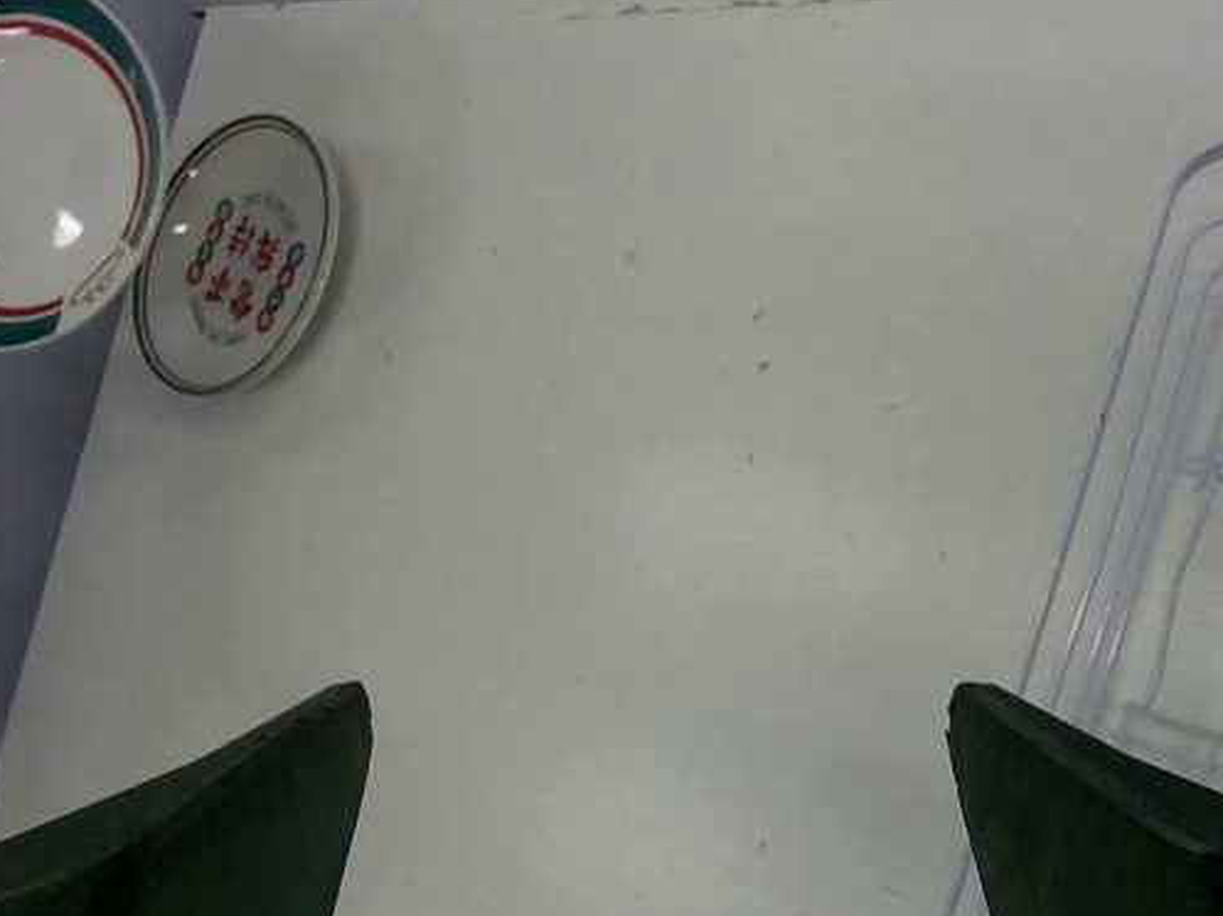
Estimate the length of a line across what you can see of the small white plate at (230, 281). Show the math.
Real size: about 19.6 cm
Opposite edges: (190, 392), (289, 121)
Size in pixels = sqrt((289 - 190)^2 + (392 - 121)^2) = 289 px
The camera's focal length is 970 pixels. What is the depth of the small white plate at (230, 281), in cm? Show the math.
Distance = focal length * real size / size in pixels = 970 * 19.6 / 289 = 65.8 cm
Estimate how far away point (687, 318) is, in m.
0.505
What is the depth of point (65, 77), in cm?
50.7
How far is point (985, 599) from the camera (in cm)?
41.6
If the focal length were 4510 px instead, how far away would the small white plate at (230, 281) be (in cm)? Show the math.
Distance = focal length * real size / size in pixels = 4510 * 19.6 / 289 = 305.9 cm
